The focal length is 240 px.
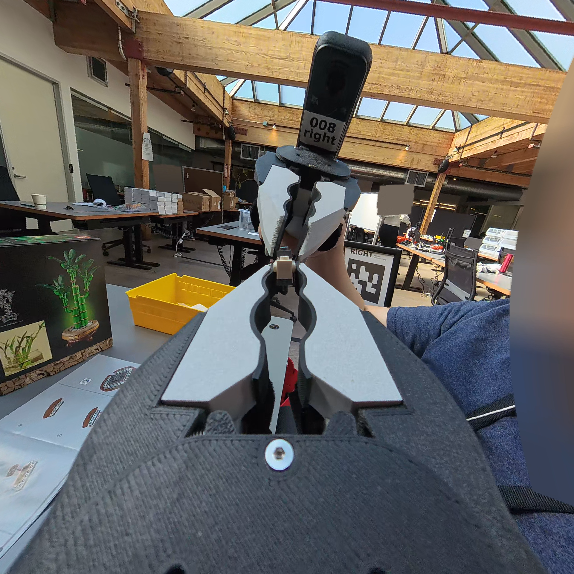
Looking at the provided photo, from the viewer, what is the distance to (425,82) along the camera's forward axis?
11.761 ft

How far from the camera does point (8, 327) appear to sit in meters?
0.407

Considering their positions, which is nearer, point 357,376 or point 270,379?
point 357,376

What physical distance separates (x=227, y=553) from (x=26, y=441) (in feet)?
1.694

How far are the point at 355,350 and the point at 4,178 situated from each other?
346.9cm

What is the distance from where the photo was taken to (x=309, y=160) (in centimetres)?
22.2

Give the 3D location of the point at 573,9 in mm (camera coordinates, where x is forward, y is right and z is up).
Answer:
(3706, 4405, 4271)

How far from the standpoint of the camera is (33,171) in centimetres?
385.8

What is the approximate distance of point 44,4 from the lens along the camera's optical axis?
11.489 ft

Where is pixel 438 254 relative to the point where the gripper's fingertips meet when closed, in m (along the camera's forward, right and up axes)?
(3.301, 2.168, 0.447)

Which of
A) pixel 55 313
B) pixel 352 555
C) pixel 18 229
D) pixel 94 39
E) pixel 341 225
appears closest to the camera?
pixel 352 555

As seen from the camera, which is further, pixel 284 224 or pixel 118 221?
pixel 118 221

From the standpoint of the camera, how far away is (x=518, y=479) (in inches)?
7.24

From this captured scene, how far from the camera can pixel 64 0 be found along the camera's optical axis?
140.61 inches

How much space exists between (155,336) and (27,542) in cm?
41.8

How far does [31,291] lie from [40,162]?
17.707 feet

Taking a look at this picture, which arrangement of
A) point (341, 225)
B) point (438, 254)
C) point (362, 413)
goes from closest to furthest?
1. point (362, 413)
2. point (341, 225)
3. point (438, 254)

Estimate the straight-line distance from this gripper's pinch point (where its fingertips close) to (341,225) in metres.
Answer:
0.149

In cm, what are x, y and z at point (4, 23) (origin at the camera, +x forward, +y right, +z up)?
(315.7, -370.6, 345.5)

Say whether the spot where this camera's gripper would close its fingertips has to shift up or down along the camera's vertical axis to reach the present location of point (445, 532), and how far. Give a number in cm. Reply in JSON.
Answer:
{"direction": "down", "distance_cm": 5.5}

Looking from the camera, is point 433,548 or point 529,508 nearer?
point 433,548

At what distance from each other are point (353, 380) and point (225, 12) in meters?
7.647

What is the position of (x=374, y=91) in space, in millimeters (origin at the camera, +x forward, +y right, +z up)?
(3668, 1337, 2972)

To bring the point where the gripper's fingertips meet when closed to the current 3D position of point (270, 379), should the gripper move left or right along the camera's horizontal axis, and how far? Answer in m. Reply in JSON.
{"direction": "left", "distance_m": 0.039}

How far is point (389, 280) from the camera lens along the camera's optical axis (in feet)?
2.870

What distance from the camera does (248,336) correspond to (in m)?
0.084

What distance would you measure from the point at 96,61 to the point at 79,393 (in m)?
6.691
